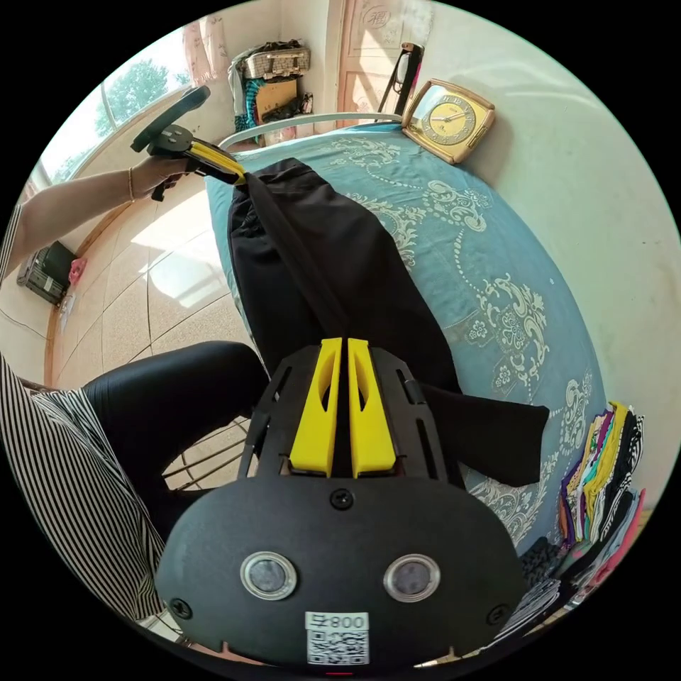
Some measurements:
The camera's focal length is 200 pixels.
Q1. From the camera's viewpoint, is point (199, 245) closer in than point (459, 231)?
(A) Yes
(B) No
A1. (B)

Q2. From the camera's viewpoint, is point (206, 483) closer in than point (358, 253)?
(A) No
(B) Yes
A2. (A)

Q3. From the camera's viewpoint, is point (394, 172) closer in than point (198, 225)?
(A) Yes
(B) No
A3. (A)

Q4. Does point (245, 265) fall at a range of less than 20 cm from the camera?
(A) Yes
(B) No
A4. (B)

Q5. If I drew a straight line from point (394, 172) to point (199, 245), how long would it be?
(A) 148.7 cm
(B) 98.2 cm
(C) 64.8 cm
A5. (A)

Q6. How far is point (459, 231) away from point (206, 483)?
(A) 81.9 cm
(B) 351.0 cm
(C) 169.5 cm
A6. (C)

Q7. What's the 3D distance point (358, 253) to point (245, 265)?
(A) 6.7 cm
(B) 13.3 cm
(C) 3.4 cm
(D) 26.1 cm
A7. (D)

